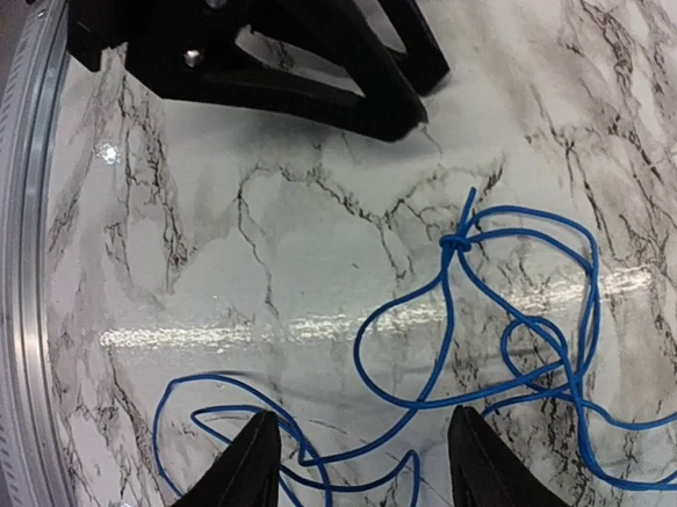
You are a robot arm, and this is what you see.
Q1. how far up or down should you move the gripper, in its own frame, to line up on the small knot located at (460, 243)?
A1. Up by 1.0 inches.

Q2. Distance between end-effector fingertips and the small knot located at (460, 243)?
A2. Approximately 2.6 inches.

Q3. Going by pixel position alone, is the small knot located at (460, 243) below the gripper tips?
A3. No.

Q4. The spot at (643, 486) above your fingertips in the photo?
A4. No.

